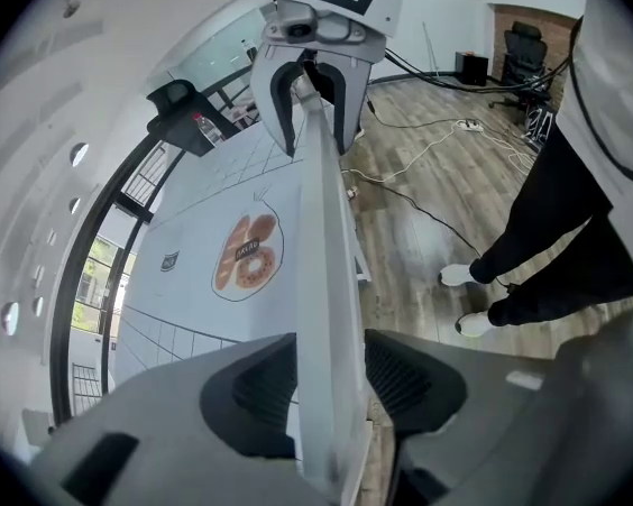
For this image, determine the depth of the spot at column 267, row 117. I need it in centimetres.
14.1cm

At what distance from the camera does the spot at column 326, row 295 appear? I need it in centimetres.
10.1cm

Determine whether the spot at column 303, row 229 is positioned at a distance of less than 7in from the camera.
yes

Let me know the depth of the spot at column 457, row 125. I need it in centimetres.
111.0cm

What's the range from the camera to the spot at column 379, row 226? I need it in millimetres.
1023mm

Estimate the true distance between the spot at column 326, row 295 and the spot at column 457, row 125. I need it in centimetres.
213.6cm

